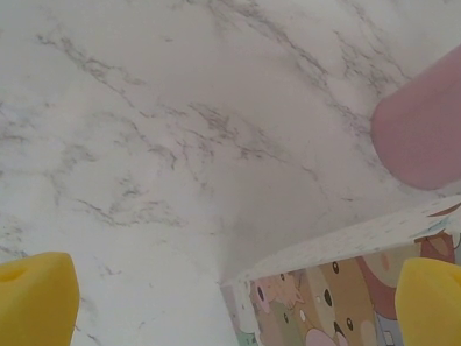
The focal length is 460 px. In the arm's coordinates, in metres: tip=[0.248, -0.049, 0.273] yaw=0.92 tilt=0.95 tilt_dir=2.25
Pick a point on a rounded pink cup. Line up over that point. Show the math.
Rounded pink cup: at (459, 121)
Going straight down, the gripper lands at: (123, 313)
Error right in the picture ≈ 0.229 m
Error up in the picture ≈ 0.142 m
Picture right, in the arm's axes = (cos(yaw), sin(yaw)) = (cos(0.92), sin(0.92)) = (0.606, 0.796)
Picture up, in the arm's axes = (-sin(yaw), cos(yaw)) = (-0.796, 0.606)
Move = error right * picture right + error up * picture up = 0.229 * (0.606, 0.796) + 0.142 * (-0.796, 0.606) = (0.026, 0.268) m
Target = tip + move = (0.248, -0.049) + (0.026, 0.268) = (0.274, 0.219) m
Distance to move = sqrt(0.026^2 + 0.268^2) = 0.269 m
Lined up before the move (within 0.02 m)? 0.269 >= 0.02, so no
